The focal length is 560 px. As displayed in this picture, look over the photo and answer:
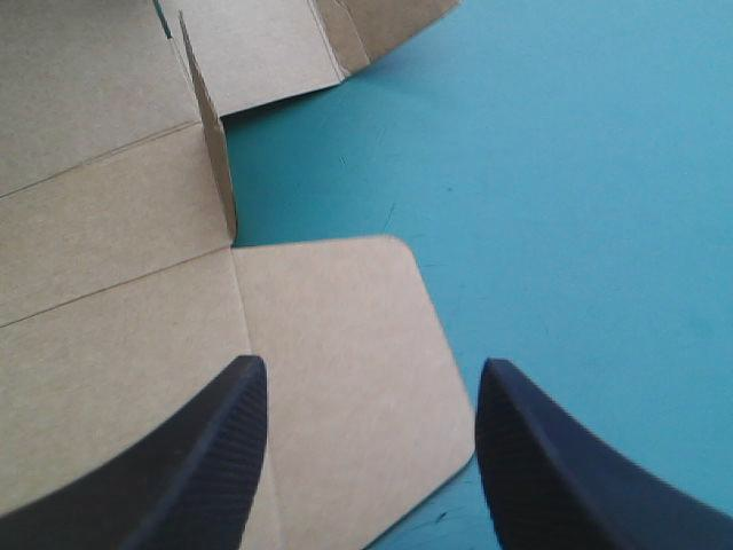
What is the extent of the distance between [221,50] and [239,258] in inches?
7.43

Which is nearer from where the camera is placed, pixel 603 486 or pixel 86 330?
pixel 603 486

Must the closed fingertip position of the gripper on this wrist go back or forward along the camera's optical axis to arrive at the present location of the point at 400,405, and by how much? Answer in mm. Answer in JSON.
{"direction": "forward", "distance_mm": 148}

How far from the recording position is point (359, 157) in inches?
14.36

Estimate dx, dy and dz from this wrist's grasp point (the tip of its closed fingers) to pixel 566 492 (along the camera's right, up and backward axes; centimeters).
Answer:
(2.5, 0.0, 4.8)

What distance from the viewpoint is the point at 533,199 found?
330 mm

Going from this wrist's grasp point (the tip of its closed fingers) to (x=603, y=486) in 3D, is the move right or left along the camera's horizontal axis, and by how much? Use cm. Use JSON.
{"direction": "right", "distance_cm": 3.0}

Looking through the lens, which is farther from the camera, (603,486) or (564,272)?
(564,272)

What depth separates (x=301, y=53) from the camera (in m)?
0.42

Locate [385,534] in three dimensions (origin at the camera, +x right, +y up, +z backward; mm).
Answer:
(9, -123, -245)

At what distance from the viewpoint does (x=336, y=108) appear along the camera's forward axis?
0.39 metres

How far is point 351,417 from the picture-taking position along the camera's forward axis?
0.27 metres

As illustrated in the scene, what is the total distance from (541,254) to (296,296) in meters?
0.14

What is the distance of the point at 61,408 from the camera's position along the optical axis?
301 mm

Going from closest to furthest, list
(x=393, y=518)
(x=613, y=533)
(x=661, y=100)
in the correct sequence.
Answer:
(x=613, y=533)
(x=393, y=518)
(x=661, y=100)

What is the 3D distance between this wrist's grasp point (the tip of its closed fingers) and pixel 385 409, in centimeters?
15.4

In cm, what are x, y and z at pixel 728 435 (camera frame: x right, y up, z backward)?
(16.3, -8.4, -25.5)

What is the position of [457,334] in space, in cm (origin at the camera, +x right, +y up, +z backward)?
(4.7, -4.4, -28.9)

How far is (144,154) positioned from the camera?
38.7cm

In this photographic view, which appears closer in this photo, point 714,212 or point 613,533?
point 613,533

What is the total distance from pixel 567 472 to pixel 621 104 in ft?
1.11

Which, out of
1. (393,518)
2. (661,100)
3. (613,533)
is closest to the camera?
(613,533)

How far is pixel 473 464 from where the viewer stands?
0.838ft

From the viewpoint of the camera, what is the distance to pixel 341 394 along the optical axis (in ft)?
0.91

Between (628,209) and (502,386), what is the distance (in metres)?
0.26

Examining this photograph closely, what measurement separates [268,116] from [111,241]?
5.21 inches

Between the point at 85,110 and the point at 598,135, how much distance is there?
355 mm
